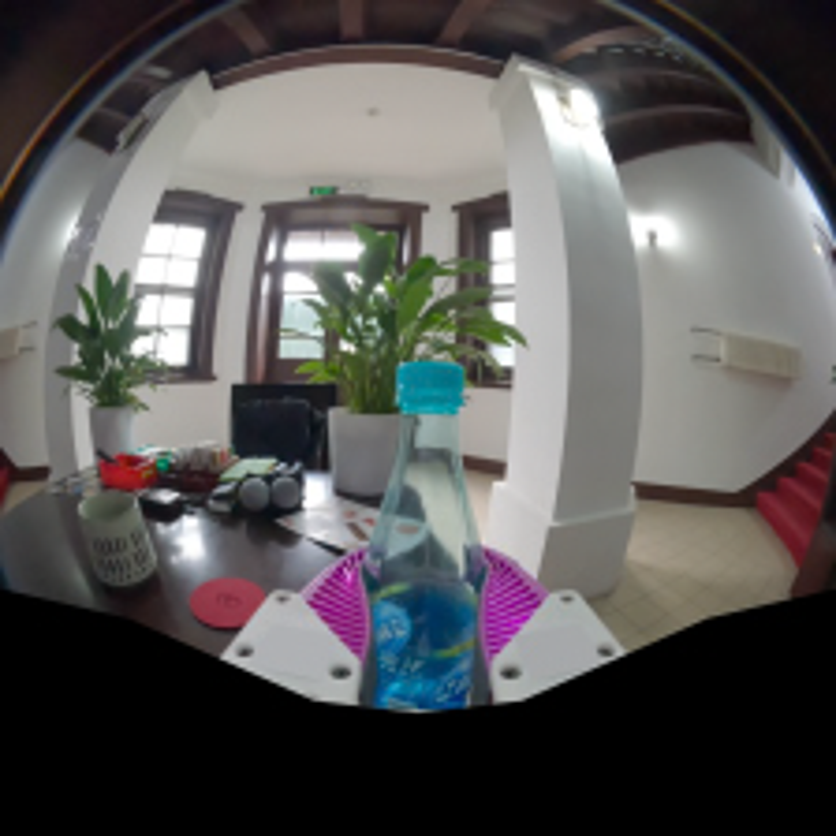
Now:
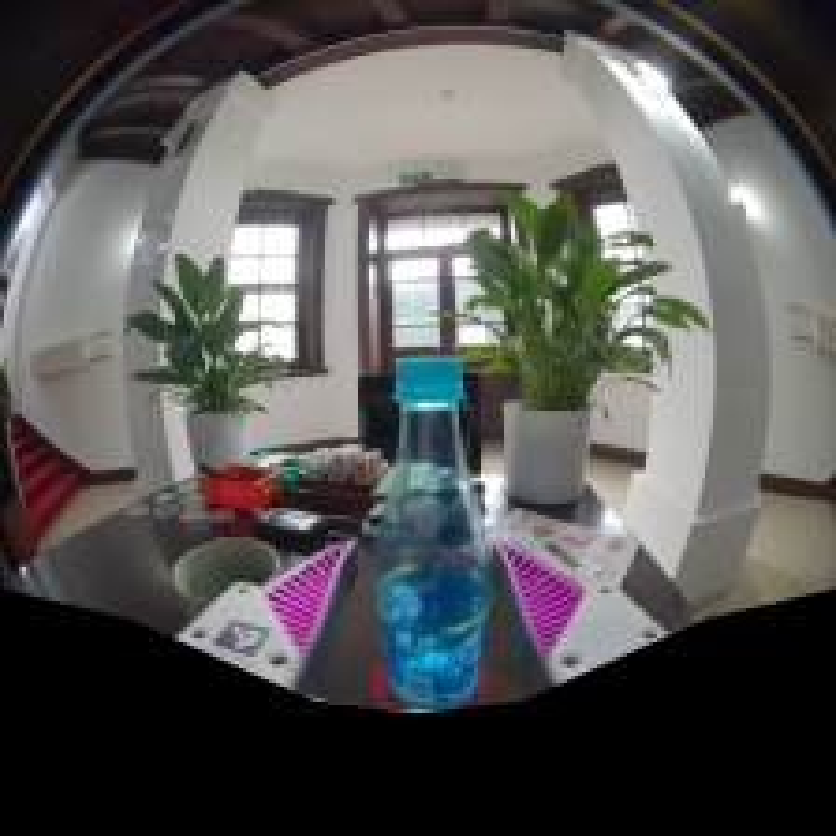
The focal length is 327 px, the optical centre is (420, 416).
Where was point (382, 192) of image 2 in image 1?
[290, 202]
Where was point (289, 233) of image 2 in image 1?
[197, 236]
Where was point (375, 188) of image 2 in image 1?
[283, 198]
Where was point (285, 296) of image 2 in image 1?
[184, 300]
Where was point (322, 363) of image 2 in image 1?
[210, 370]
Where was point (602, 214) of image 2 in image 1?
[498, 238]
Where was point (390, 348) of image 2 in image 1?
[274, 359]
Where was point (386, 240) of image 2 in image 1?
[284, 251]
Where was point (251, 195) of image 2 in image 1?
[171, 194]
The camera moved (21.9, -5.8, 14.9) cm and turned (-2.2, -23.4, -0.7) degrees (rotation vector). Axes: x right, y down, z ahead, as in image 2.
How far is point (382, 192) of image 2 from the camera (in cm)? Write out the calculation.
Match in image 1: (290, 202)
Lens distortion: too large to triangulate
Estimated depth: about 291.9 cm
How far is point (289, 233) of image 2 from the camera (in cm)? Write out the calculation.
Match in image 1: (197, 236)
Lens distortion: too large to triangulate
Estimated depth: about 306.7 cm
